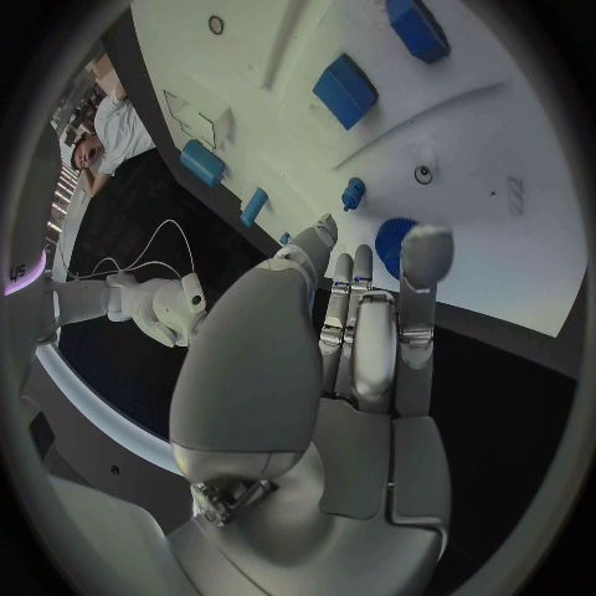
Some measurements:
Tell me the distance from the viewpoint to the spot at x=296, y=174. Reply in plain English.
Its depth is about 14.5 centimeters.

how far between the spot at x=255, y=211 and the small blue peg located at x=352, y=191
Reply in plain English.
It comes to 11.6 centimeters.

Answer this for the image: the spot at x=243, y=119 closer to the camera than the spot at x=255, y=211? Write 1 for yes and 0 for no.
1

closer one? the spot at x=201, y=135 / the spot at x=432, y=204
Reply in plain English.
Closer: the spot at x=432, y=204

Estimate the distance between the camera and the small blue peg located at x=352, y=191. Reply in plain English.
The depth is 11.2 centimeters.

What distance separates the spot at x=379, y=184 from the camera? Reply in plain English.
The depth is 10.1 centimeters.

How far is the spot at x=234, y=173 located from the spot at x=379, y=184? Reply in plain English.
The distance is about 20.1 centimeters.

